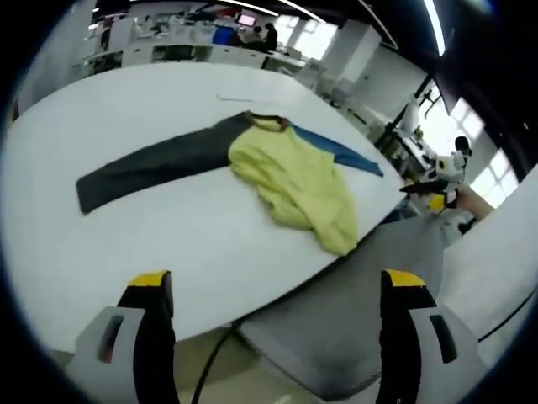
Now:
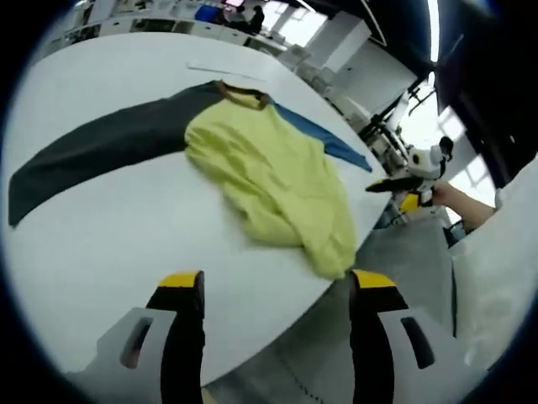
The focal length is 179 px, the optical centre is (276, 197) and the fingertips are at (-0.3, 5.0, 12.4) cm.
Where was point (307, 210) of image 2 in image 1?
[316, 205]
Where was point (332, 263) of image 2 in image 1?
[336, 243]
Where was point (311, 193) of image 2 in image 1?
[321, 193]
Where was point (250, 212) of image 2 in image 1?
[276, 204]
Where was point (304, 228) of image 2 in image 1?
[313, 216]
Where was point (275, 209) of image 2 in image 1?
[292, 203]
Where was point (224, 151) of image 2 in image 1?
[256, 165]
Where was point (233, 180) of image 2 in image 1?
[263, 184]
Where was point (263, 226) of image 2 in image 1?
[285, 214]
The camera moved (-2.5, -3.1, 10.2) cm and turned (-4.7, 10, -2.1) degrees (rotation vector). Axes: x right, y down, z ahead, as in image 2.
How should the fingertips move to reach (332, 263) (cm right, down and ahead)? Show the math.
In image 1: (336, 243)
Lens distortion: too large to triangulate
Estimated depth ≈ 22.4 cm
Right of the camera ≈ 7.7 cm
Down from the camera ≈ 9.0 cm
From the fingertips = (right, down, depth) - fingertips = (7.7, 9.0, 22.4) - (-0.3, 5.0, 12.4) = (8.0, 4.0, 10.0) cm
Is that point where the fingertips would close? no
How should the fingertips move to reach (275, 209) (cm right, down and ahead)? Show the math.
In image 1: (292, 203)
Lens distortion: small
Without the rotation = (292, 203) rotated by (4.7, -10, 2.1) degrees = (261, 188)
Disparity in y = 188 - 209 = -21 px
Pixels from centre = 188 - 197 = -9 px
Depth = (focal length * move down - pixels from centre * move ahead) / disparity = (179 * (-3.1) - (-9) * 10.2) / (-21) = (-554.9 - (-91.8)) / (-21) = -463.1 / (-21) = 22.1 cm
Right of the camera = (x - centre x) * depth / focal length = (275 - 276) * 22.1 / 179 = -0.1 cm
Down from the camera = (y - centre y) * depth / focal length = (209 - 197) * 22.1 / 179 = 1.5 cm
From the fingertips = (right, down, depth) - fingertips = (-0.1, 1.5, 22.1) - (-0.3, 5.0, 12.4) = (0.2, -3.5, 9.7) cm
Is that point where the fingertips would close? no
